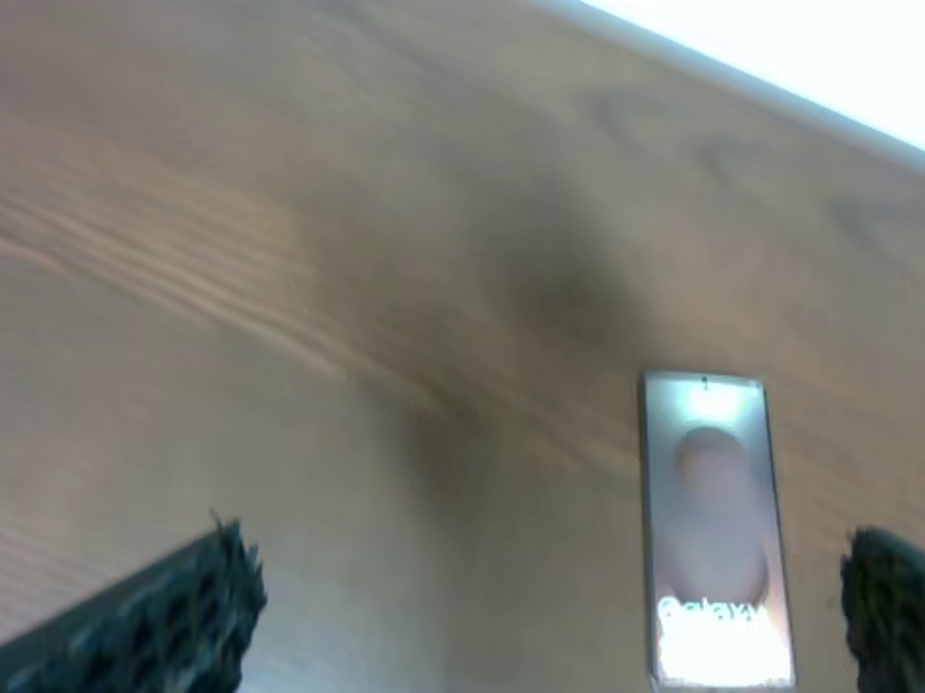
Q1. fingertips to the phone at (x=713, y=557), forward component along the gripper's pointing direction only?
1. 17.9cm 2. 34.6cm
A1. 1. 17.9cm

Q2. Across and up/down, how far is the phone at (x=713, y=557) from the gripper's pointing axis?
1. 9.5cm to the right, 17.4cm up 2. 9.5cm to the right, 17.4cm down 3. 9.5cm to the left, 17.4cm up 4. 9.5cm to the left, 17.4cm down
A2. 2. 9.5cm to the right, 17.4cm down

